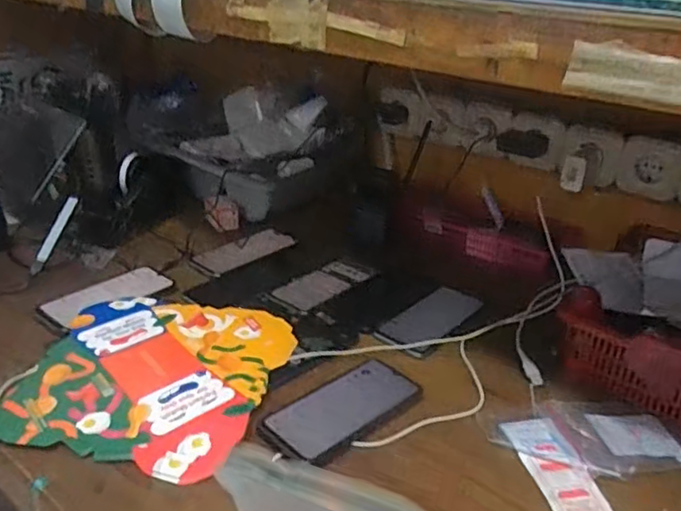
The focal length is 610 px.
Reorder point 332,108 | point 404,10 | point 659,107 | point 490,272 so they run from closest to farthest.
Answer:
point 659,107 < point 404,10 < point 490,272 < point 332,108

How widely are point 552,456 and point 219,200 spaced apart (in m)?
0.678

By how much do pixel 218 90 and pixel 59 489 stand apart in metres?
0.798

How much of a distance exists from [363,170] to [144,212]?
382 mm

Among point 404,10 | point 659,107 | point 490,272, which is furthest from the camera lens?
point 490,272

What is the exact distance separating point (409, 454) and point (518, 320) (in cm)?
24.0

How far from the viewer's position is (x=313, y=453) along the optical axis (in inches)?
22.64

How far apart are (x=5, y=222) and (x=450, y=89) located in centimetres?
72.4

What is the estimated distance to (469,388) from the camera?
2.203ft

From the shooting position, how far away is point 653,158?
818mm

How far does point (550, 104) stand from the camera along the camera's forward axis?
0.882m

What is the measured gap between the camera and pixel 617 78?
46.2 cm

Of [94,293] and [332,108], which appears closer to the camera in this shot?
[94,293]

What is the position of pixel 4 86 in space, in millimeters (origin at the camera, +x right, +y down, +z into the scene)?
(-670, -338, 1210)

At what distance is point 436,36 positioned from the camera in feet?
1.783

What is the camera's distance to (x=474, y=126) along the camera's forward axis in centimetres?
94.6

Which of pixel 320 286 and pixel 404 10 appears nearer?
pixel 404 10

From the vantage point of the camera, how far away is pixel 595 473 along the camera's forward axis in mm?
568

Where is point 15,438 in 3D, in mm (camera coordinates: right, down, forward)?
(-306, 172, 571)

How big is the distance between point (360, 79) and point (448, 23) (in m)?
0.521

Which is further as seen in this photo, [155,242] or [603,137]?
[155,242]

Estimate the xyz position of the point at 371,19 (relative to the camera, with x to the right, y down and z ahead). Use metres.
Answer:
(0.029, -0.227, 0.584)

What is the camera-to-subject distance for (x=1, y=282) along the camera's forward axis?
3.075 feet
